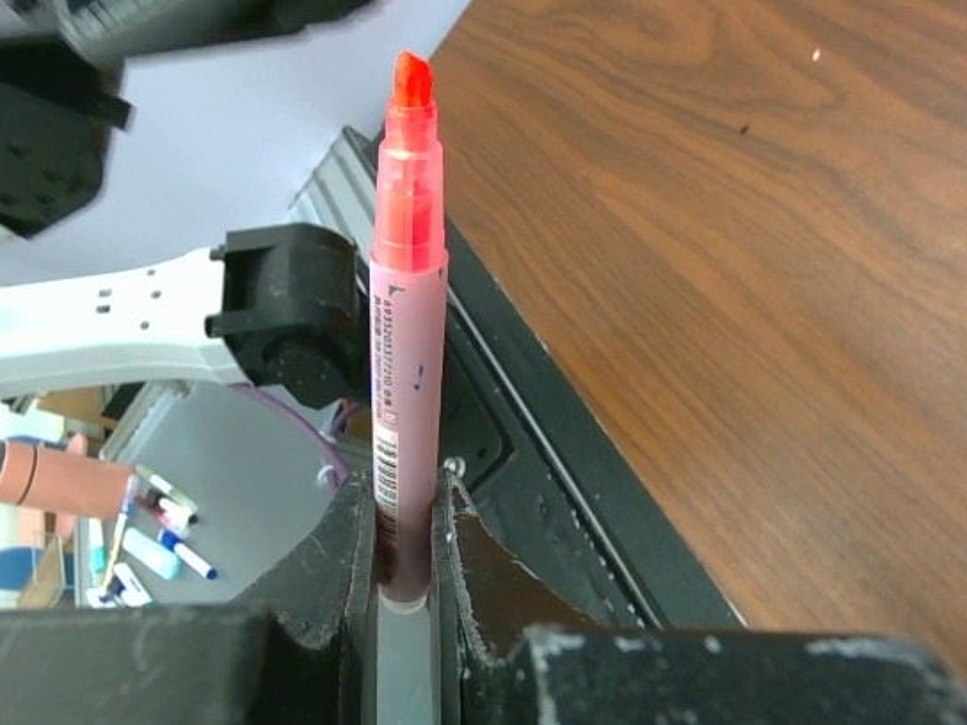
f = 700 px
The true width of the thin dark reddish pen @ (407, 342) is 1.1 cm.
